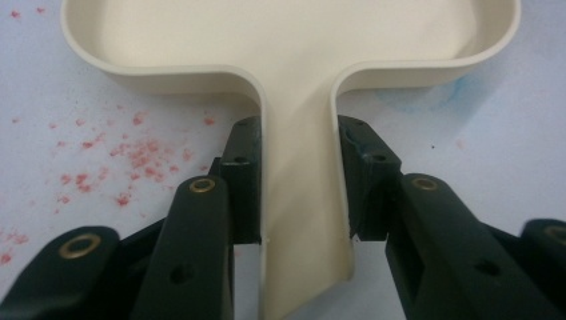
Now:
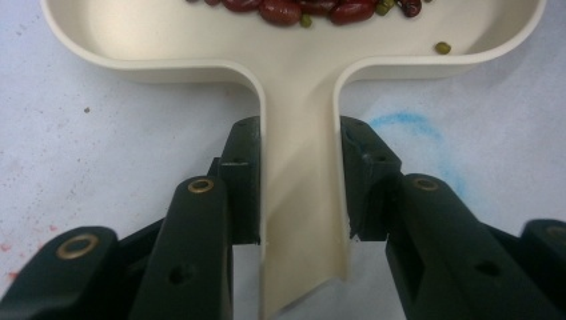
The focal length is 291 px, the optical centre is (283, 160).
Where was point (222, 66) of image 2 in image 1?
moved
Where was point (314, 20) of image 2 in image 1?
out of view
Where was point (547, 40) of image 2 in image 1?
out of view
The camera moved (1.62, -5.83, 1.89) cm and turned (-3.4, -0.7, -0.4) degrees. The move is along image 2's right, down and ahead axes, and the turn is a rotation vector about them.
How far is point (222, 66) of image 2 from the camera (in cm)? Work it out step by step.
Match in image 1: it moved, so can't triangulate
Estimated depth: about 9.0 cm
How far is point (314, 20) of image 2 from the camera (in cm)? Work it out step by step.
Match in image 1: out of view, so can't triangulate
Estimated depth: about 11.0 cm
